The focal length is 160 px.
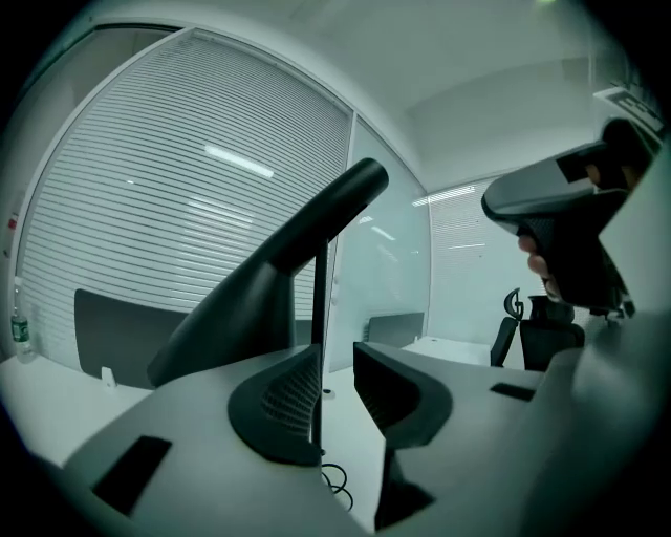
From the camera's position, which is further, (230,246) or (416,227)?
(416,227)

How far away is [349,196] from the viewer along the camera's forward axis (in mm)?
137

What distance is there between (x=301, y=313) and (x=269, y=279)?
476mm

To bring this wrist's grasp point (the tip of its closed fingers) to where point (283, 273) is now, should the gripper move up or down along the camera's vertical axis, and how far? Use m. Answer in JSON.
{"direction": "up", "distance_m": 0.049}

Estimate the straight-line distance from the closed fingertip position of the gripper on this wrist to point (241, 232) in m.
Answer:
0.47

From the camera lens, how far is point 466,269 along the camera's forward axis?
1.22 m

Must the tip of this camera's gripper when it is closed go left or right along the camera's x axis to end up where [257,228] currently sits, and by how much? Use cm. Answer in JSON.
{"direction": "left", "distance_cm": 26.4}

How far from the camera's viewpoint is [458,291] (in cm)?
124.0

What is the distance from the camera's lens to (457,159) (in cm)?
129.3

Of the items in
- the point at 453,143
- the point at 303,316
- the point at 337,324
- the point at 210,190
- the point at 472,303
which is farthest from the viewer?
the point at 453,143

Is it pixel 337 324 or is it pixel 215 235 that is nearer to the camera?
pixel 215 235

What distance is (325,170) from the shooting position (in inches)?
26.17

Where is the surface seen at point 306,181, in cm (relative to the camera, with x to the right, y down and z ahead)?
(-12.4, -35.3, 59.9)

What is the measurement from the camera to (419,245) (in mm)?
1299

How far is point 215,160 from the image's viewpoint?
371 mm

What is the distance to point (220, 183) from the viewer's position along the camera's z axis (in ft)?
1.28

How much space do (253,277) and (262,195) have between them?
480 millimetres

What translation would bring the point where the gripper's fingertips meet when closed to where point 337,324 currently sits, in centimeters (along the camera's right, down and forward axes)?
(-0.7, 19.8, 56.3)

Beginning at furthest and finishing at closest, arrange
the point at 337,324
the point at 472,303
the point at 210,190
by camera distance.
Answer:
the point at 472,303
the point at 337,324
the point at 210,190

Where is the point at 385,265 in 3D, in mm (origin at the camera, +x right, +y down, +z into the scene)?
(291, -11, 926)

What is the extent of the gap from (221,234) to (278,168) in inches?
12.67

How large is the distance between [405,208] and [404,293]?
669 millimetres

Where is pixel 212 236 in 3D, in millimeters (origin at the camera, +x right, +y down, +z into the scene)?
(-358, -90, 383)

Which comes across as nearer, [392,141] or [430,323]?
[392,141]

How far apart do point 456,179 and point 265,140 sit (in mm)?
1806

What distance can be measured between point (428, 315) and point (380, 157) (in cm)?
145.4

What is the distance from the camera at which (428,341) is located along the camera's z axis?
3.818 ft
